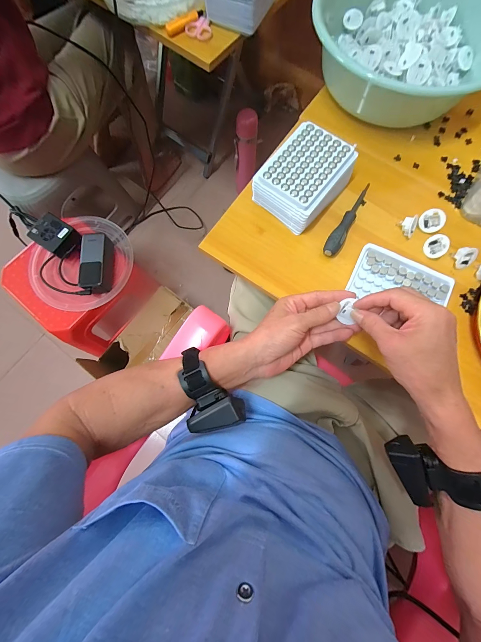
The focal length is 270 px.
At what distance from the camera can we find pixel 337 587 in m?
0.220

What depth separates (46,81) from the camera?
0.496 m

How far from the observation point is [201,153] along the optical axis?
0.920 m

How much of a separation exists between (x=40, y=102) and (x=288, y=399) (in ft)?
2.209

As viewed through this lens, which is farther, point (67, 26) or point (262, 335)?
point (67, 26)

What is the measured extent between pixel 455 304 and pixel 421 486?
250mm

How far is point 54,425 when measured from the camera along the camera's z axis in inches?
10.82

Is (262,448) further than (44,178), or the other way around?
(44,178)

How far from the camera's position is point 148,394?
0.305 meters

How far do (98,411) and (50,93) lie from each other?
0.598m

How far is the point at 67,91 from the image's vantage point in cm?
52.6

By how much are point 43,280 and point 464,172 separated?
31.92 inches

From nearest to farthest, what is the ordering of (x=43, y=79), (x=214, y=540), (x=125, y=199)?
(x=214, y=540) → (x=43, y=79) → (x=125, y=199)

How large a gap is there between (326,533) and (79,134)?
2.620 feet

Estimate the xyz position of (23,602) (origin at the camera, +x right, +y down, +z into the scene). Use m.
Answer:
(-0.119, 0.154, 0.147)

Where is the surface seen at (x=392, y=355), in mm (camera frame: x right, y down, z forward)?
(157, 36, 278)

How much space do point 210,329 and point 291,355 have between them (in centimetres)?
11.4

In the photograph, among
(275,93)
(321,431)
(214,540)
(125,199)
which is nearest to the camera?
(214,540)

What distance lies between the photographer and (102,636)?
0.139m

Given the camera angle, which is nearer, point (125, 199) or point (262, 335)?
point (262, 335)

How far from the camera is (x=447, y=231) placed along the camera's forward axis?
0.411 m

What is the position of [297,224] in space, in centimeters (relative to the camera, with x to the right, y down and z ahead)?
(8.2, -13.8, 38.6)

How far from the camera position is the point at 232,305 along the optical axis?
1.460 ft
